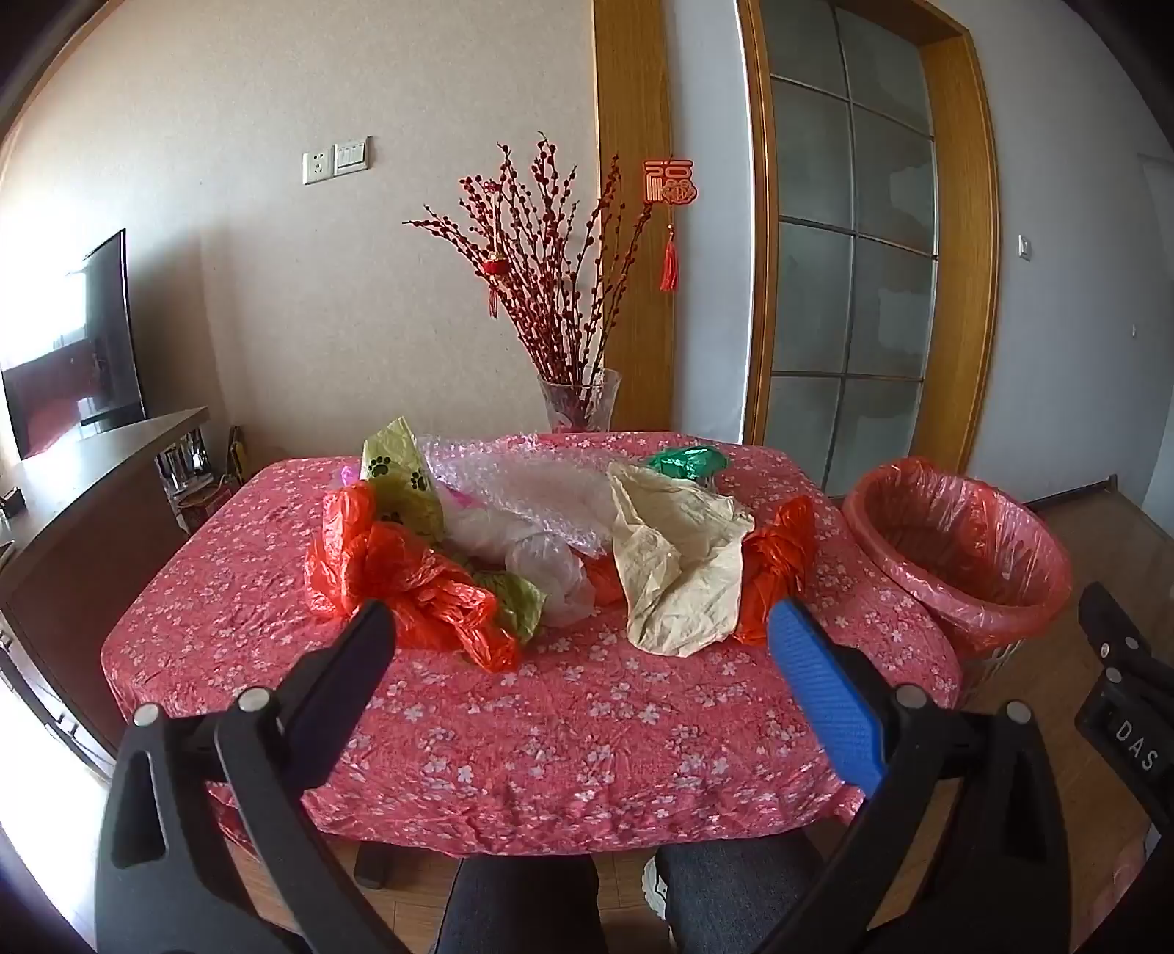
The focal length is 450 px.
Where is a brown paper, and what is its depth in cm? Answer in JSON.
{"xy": [679, 534], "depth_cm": 33.1}
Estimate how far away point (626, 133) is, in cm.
75.2
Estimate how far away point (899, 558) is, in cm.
30.1
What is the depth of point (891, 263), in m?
1.20
